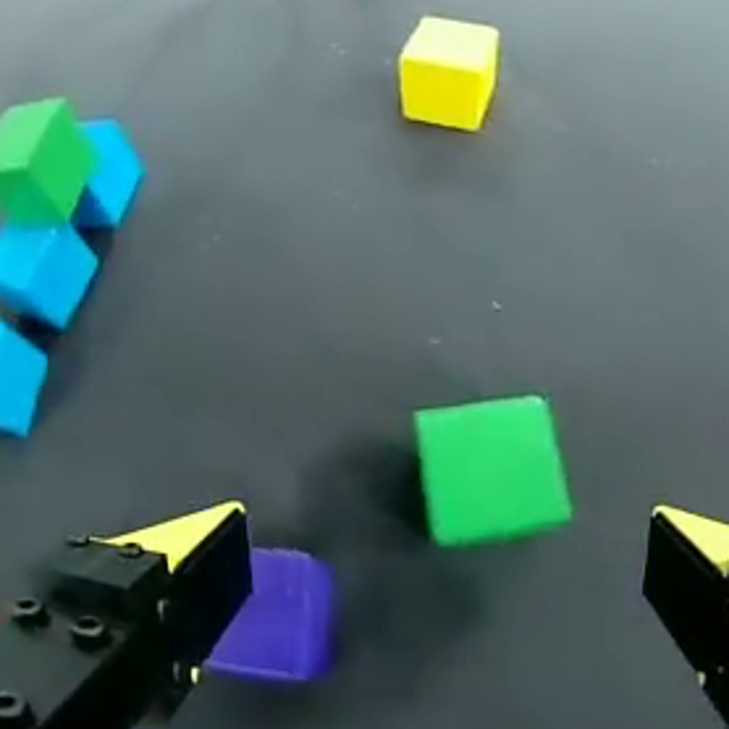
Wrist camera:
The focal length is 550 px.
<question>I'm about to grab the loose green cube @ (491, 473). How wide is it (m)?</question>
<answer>0.033 m</answer>
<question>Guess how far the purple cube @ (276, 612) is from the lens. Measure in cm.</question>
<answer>10.3 cm</answer>
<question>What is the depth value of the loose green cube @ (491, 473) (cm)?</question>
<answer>11.9 cm</answer>
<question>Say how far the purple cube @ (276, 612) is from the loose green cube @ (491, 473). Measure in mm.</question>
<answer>57 mm</answer>
